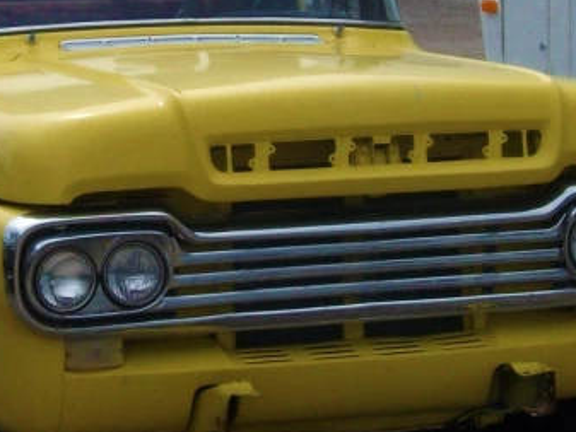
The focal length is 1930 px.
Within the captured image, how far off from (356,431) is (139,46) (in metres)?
1.34

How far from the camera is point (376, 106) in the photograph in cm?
459

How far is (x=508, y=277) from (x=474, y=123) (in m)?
0.38

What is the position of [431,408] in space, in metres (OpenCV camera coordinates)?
(0.35, 0.47, 4.76)

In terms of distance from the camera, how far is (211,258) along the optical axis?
4.41m

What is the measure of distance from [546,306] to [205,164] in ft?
3.17

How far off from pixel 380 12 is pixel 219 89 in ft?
5.43

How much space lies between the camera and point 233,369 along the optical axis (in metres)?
4.49

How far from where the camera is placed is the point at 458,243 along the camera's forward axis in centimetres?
465

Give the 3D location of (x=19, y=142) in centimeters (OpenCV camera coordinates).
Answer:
(-60, -17, 430)

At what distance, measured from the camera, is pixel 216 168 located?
14.6ft

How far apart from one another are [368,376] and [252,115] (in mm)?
695

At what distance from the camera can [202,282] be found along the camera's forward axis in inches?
173

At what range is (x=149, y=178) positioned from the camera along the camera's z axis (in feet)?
14.2

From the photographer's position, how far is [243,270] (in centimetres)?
447

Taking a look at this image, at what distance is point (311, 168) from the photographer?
4.55m

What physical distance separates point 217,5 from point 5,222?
1654 mm

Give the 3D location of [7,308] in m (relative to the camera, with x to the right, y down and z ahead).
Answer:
(-0.63, 0.21, 4.30)
